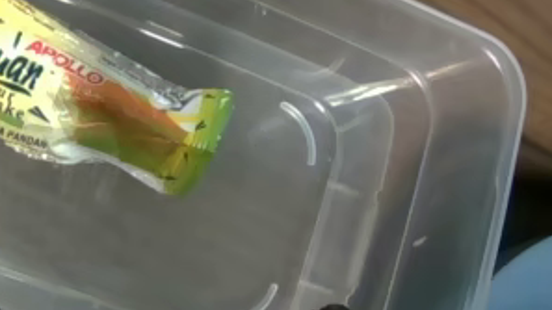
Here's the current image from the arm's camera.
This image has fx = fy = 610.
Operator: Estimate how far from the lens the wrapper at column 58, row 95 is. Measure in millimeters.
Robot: 221 mm
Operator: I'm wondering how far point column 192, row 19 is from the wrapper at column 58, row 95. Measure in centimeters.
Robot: 7.0 cm
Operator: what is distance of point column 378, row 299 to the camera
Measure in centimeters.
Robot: 27.5 cm
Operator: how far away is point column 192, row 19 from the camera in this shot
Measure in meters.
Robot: 0.259 m
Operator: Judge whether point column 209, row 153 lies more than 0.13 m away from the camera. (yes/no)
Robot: yes
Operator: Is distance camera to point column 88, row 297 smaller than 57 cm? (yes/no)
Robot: yes
